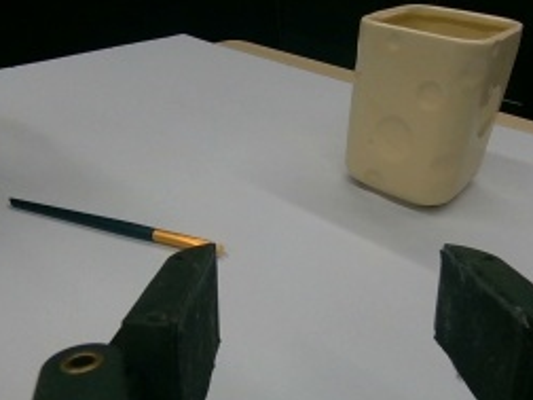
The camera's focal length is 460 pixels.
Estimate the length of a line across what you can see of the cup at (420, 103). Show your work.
Physical span ≈ 9.4 cm
Edges: (352, 91), (495, 117)
Span in the image = sqrt((495 - 352)^2 + (117 - 91)^2) = 145 px
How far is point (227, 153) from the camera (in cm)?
36.9
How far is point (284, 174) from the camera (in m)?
0.35
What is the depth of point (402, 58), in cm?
26.2
